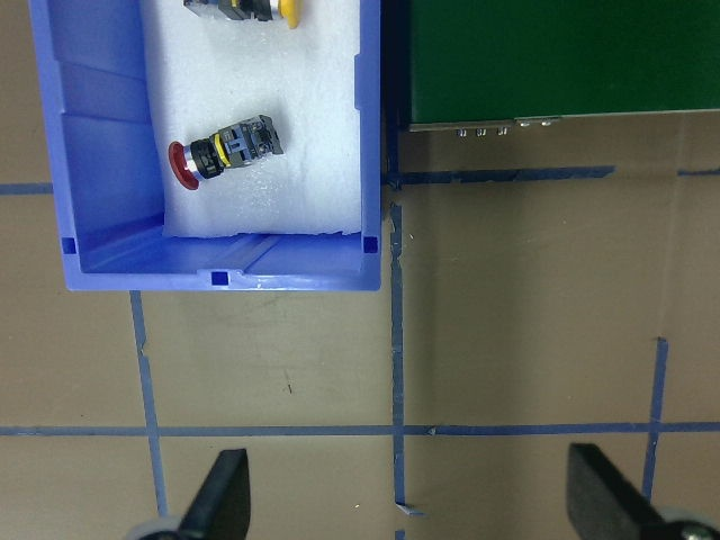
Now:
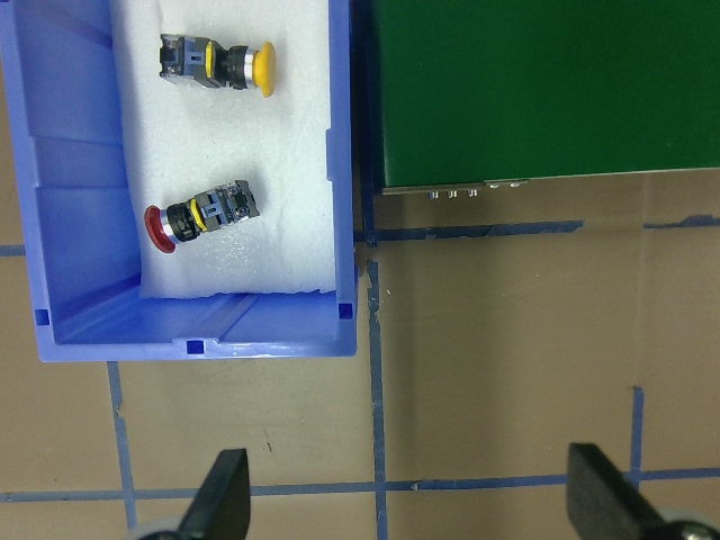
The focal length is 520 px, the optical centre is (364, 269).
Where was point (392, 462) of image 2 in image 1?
[410, 407]
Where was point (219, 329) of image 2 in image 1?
[244, 262]
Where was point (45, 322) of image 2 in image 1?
[72, 250]
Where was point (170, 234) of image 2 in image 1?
[194, 170]
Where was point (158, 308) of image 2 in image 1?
[181, 246]
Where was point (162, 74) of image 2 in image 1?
[186, 4]
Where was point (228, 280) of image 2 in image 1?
[251, 220]
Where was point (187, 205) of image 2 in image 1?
[211, 140]
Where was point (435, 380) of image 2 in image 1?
[456, 327]
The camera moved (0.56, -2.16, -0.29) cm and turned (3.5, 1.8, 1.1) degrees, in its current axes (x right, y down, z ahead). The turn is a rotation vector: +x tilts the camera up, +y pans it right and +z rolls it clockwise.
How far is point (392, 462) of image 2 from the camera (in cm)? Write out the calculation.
In image 1: (410, 407)
Lens distortion: small
With the camera's turn undone = (410, 407) rotated by (-3.5, -1.8, -1.1) degrees = (397, 440)
Disparity in y = 440 - 462 = -22 px
Pixels from centre = 440 - 269 = 171 px
Depth = (focal length * move down - pixels from centre * move ahead) / disparity = (520 * (-2.16) - 171 * (-0.29)) / (-22) = (-1123.2 - (-49.59)) / (-22) = -1073.61 / (-22) = 48.8 cm
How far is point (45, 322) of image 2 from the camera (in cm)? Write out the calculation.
In image 1: (72, 250)
Lens distortion: small
With the camera's turn undone = (72, 250) rotated by (-3.5, -1.8, -1.1) degrees = (50, 288)
Disparity in y = 288 - 322 = -34 px
Pixels from centre = 288 - 269 = 19 px
Depth = (focal length * move down - pixels from centre * move ahead) / disparity = (520 * (-2.16) - 19 * (-0.29)) / (-34) = (-1123.2 - (-5.51)) / (-34) = -1117.69 / (-34) = 32.9 cm
